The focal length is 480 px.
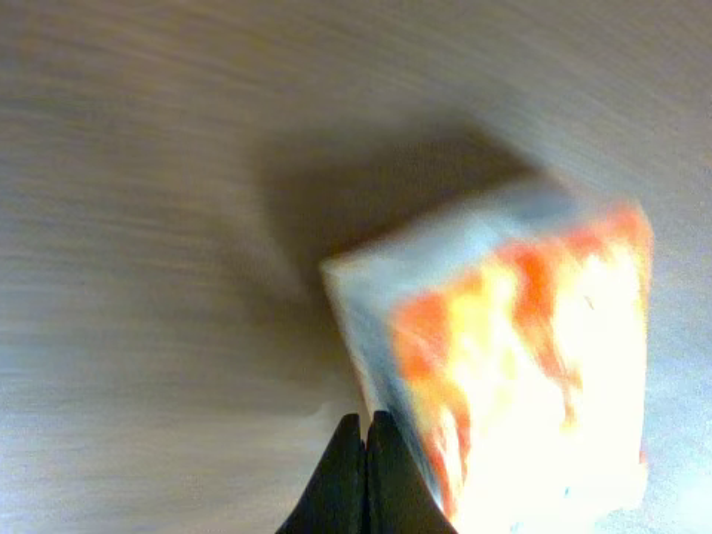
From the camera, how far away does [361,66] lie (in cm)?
8.2

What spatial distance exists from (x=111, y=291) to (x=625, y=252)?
0.308ft

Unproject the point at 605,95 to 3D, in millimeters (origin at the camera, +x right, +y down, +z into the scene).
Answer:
(52, -35, 98)

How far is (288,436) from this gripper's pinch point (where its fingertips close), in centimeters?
2.0

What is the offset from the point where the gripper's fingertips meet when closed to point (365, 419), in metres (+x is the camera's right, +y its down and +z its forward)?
(0.000, 0.001, 0.014)

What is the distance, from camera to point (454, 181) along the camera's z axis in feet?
0.311

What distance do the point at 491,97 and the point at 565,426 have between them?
67mm

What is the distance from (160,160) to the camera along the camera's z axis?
0.078 metres

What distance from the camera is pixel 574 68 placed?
0.093 metres

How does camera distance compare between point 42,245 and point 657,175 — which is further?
point 657,175

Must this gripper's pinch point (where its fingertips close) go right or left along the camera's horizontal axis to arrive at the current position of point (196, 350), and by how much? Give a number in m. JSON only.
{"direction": "left", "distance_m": 0.032}

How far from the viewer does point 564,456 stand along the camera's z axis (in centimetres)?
9.7

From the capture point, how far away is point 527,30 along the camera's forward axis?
0.088 metres

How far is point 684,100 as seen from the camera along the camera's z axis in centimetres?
10.4

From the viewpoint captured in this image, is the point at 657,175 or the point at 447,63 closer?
the point at 447,63

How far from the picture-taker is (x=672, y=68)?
3.93 inches

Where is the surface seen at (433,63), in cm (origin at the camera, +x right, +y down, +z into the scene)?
(1.4, -3.6, 8.5)

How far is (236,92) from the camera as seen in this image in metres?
0.078

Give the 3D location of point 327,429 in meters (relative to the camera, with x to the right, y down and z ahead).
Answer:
(-0.006, 0.036, 0.108)

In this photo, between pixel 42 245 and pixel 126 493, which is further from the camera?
pixel 126 493

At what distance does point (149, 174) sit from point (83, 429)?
1.98 inches

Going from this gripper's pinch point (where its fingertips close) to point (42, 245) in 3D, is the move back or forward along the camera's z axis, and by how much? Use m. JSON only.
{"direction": "back", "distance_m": 0.018}

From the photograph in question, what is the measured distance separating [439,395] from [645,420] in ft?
0.315

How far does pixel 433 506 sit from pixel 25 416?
0.073 meters
